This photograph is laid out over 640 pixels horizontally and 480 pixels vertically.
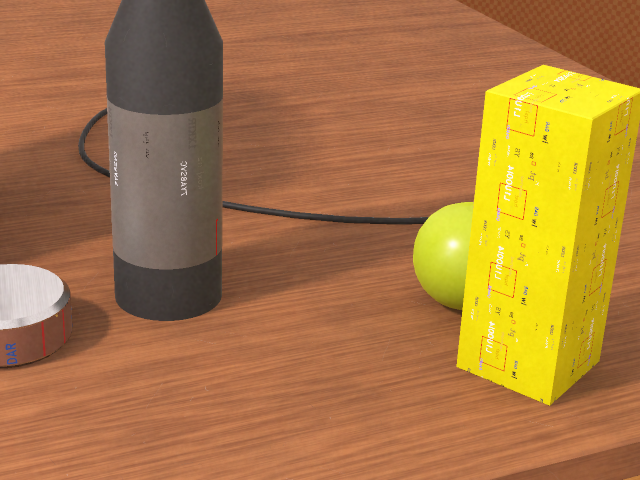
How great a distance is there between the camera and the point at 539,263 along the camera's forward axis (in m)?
0.712

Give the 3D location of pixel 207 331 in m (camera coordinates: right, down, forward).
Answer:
(-0.076, 0.062, 0.808)

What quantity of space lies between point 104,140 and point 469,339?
484 millimetres

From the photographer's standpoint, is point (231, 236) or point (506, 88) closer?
point (506, 88)

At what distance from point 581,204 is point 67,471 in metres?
0.327

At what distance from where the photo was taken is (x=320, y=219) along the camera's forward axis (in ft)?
3.186

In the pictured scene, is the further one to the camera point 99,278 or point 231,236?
point 231,236

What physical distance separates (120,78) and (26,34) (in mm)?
705

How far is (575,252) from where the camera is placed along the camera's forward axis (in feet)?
2.292

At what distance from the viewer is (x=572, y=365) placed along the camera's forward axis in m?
0.753

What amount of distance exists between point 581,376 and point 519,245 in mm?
113

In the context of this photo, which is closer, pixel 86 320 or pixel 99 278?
pixel 86 320

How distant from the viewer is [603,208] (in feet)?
2.341

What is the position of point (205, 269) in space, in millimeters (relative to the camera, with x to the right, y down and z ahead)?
(-78, 20, 815)

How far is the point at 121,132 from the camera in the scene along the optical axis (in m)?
0.767

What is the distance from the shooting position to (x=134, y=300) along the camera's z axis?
2.681 ft

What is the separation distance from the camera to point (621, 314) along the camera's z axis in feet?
2.797
